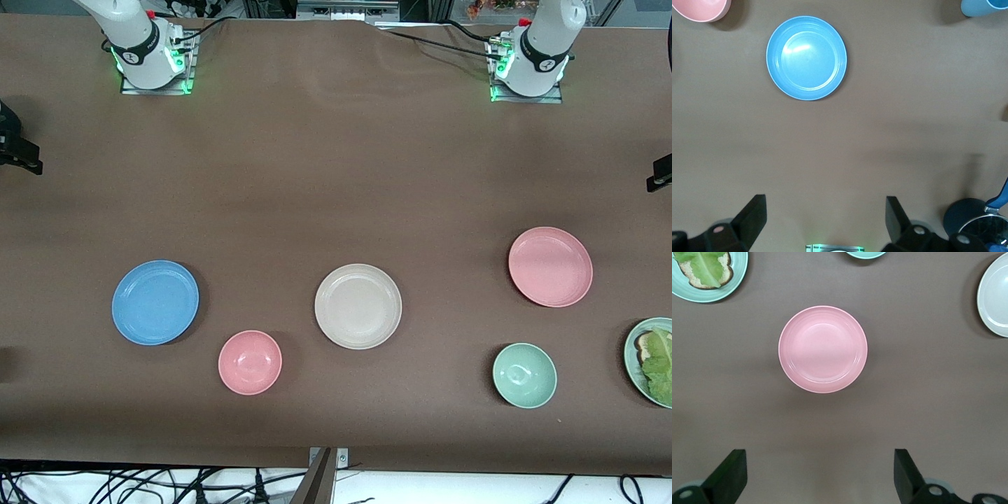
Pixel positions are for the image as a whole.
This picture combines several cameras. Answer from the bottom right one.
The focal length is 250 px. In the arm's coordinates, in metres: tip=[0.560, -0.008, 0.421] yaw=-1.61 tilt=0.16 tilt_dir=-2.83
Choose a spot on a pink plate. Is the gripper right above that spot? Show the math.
Pink plate: pixel (823, 349)
Where the gripper would land: (821, 343)
Offset right in the picture ≈ 0.004 m
Offset up in the picture ≈ -0.016 m
Picture right, in the arm's axes = (cos(yaw), sin(yaw)) = (cos(-1.61), sin(-1.61)) = (-0.039, -0.999)
Picture up, in the arm's axes = (-sin(yaw), cos(yaw)) = (0.999, -0.039)
Move = offset right × picture right + offset up × picture up = 0.004 × (-0.039, -0.999) + (-0.016) × (0.999, -0.039) = (-0.016, -0.003) m
Goal = tip + move = (0.560, -0.008) + (-0.016, -0.003) = (0.544, -0.011) m
Distance to move = √((-0.016)² + (-0.003)²) = 0.016 m
Lined up (within 0.02 m)? 0.016 < 0.02, so yes
